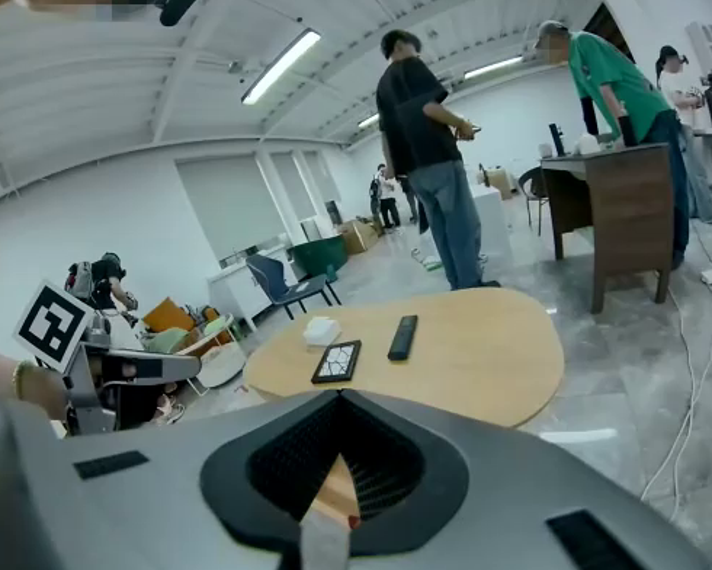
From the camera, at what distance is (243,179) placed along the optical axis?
3109 millimetres

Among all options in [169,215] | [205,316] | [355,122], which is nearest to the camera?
[205,316]

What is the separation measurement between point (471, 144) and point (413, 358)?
217.72 inches

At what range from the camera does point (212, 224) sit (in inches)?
103.66

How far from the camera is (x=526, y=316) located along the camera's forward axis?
459 mm

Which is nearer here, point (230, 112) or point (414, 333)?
point (414, 333)

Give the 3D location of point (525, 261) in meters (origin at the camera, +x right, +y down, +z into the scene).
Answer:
(1.390, -0.192, 1.556)

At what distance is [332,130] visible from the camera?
421.9 centimetres

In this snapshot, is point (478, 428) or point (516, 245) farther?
point (516, 245)

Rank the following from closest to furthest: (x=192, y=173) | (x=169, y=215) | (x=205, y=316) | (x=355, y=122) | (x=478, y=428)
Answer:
1. (x=478, y=428)
2. (x=205, y=316)
3. (x=169, y=215)
4. (x=192, y=173)
5. (x=355, y=122)

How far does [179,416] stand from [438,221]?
233.4cm

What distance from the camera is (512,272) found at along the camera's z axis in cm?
148.9

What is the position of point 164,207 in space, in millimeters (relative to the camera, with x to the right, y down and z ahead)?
(-2336, -965, 2029)

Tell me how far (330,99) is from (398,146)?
337.7 centimetres

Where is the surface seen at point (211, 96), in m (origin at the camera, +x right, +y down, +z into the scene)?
(-1.713, -2.308, 1.806)

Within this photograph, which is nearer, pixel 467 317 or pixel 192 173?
pixel 467 317

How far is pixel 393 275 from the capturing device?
2.488 metres

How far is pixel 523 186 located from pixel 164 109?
3790mm

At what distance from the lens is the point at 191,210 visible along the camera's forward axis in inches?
91.19

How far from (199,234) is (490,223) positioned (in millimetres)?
3324

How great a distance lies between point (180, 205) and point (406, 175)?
274.5cm

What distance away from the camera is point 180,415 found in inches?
48.34

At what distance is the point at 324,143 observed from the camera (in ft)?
15.885
